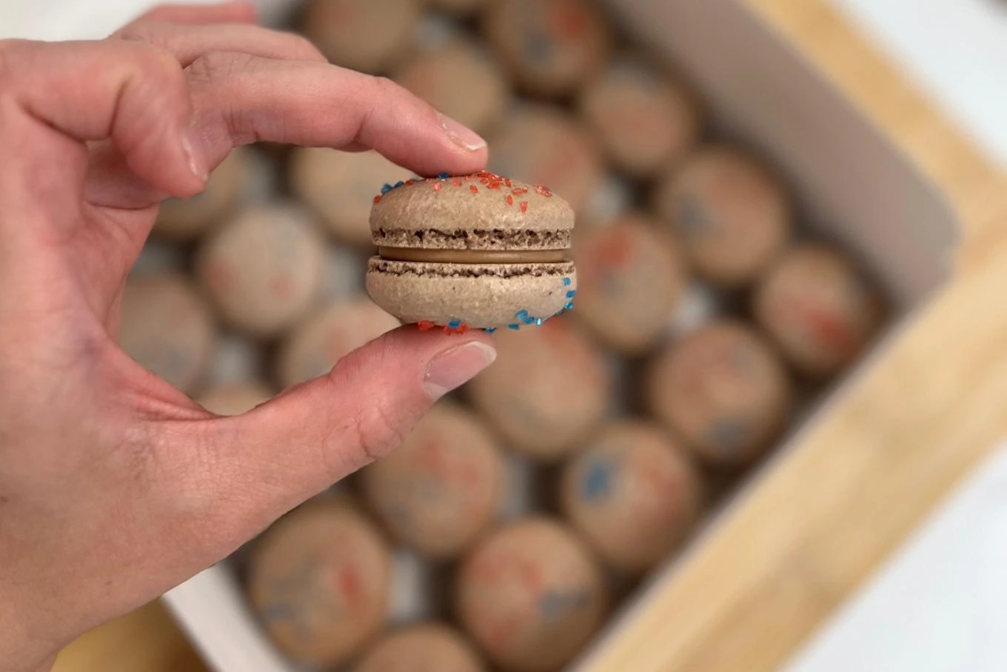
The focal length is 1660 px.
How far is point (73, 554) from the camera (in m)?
0.33
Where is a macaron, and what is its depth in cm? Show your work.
Location: (472, 253)
Edge pixels: (375, 246), (569, 258)
Size in pixels = √((569 − 375)² + (258 − 246)²) = 194 px
Physical size ≈ 4.0 cm
Depth = focal length × physical size ÷ size in pixels = 1660 × 4.0 ÷ 194 = 34.2 cm
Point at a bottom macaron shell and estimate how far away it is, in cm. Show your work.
Location: (472, 293)
Edge pixels: (365, 288), (574, 295)
Size in pixels = √((574 − 365)² + (295 − 288)²) = 209 px
Physical size ≈ 4.2 cm
Depth = focal length × physical size ÷ size in pixels = 1660 × 4.2 ÷ 209 = 33.4 cm
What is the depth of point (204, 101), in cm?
35.6
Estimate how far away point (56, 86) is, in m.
0.31
